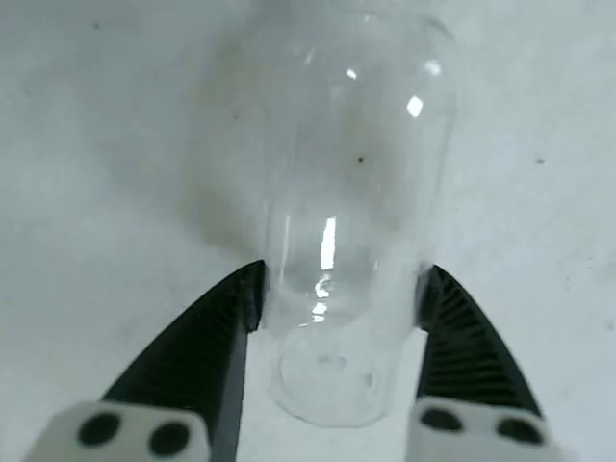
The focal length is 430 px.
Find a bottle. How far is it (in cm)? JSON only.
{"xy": [362, 108], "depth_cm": 12.8}
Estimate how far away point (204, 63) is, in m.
0.121
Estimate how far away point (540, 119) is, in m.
0.140
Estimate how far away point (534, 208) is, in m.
0.152
